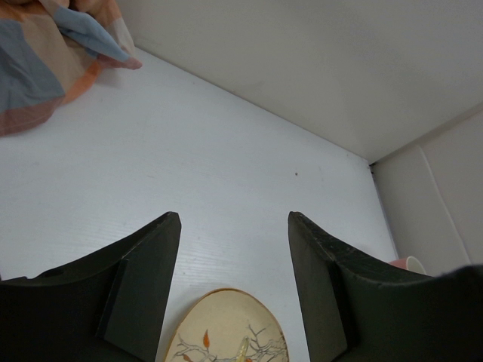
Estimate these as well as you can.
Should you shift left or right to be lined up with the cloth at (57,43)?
left
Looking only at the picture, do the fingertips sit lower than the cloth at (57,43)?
yes
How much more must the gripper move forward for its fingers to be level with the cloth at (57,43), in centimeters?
31.6 cm
